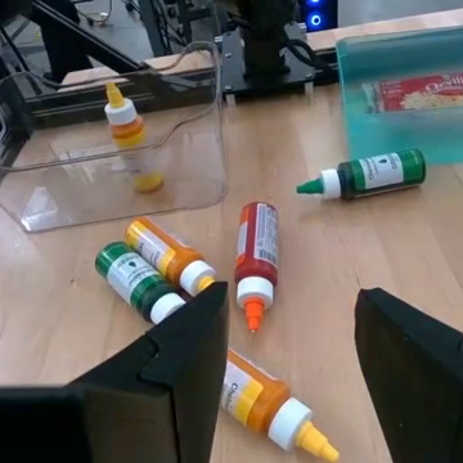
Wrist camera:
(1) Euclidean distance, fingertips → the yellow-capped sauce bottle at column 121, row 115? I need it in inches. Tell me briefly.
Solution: About 14.8 in straight-line.
